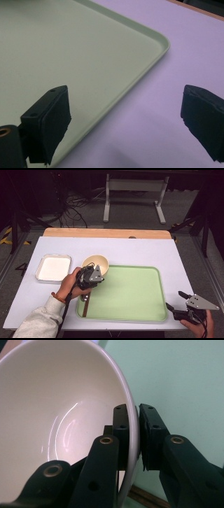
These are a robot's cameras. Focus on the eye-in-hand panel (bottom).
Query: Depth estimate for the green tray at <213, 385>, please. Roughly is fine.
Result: 16 centimetres.
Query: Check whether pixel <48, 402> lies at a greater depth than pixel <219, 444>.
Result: Yes.
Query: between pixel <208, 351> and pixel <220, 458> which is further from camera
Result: Pixel <208, 351>.
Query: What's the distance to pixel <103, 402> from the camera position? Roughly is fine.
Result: 16 centimetres.
